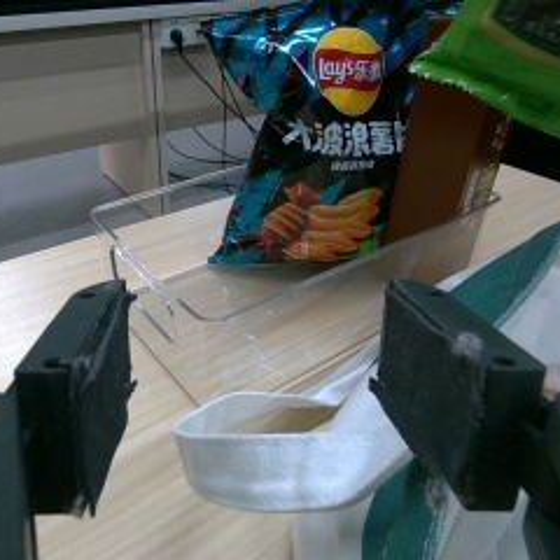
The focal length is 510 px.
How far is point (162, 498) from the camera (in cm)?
25.5
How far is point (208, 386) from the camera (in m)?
0.291
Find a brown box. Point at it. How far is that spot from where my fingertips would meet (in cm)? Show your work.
Where the fingertips would meet: at (260, 314), depth ≈ 11.4 cm
Brown box: at (449, 152), depth ≈ 32.7 cm
Ahead = object depth - fingertip depth = 32.7 - 11.4 = 21.3 cm
Right of the fingertips ≈ 14.0 cm
Down from the fingertips ≈ -9.0 cm
Distance = √(ahead² + right² + down²) = √(21.3² + 14.0² + (-9.0)²) = 27.0 cm
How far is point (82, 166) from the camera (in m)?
2.270
